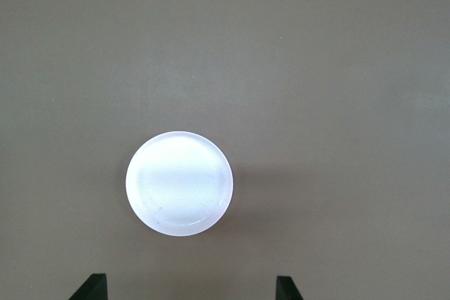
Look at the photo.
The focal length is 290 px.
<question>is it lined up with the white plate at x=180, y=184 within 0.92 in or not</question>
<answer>No</answer>
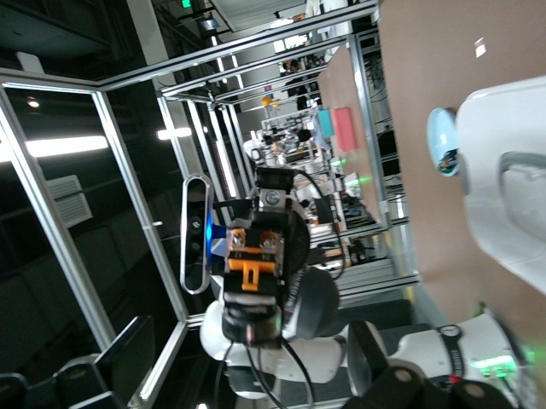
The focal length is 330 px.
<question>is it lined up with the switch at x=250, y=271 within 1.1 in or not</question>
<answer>Yes</answer>
